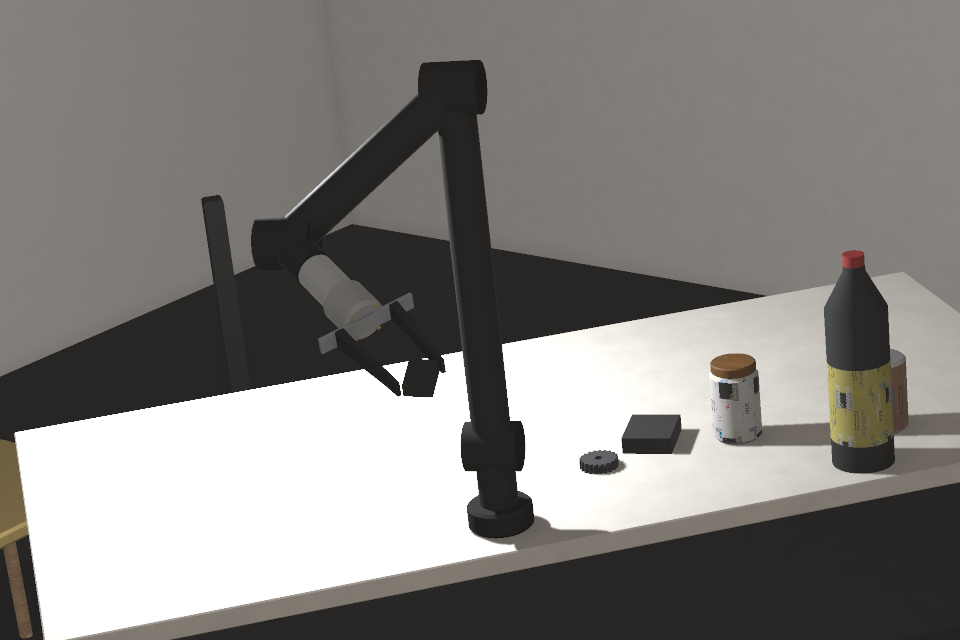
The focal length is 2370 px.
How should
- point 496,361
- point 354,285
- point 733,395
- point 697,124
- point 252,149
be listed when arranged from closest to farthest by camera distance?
point 354,285
point 496,361
point 733,395
point 697,124
point 252,149

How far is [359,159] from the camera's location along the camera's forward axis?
3.05m

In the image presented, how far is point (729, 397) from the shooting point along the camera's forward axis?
3.43 m

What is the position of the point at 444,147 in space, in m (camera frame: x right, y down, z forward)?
(-0.046, -0.223, 3.068)

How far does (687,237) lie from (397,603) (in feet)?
6.72

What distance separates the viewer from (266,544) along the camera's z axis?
3.30 metres

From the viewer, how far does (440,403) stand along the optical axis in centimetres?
372.5

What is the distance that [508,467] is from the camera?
321.5 centimetres

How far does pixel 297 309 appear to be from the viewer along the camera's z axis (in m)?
7.00

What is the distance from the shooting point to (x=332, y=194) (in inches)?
120.02

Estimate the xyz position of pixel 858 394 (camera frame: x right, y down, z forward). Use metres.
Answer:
(0.524, 0.103, 3.277)

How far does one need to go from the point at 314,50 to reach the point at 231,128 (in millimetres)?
420

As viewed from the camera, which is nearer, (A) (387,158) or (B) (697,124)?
(A) (387,158)

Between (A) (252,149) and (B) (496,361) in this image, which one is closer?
(B) (496,361)

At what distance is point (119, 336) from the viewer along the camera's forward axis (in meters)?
6.94

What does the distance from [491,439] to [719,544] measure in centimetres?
213.1

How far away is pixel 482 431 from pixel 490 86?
4.02 m
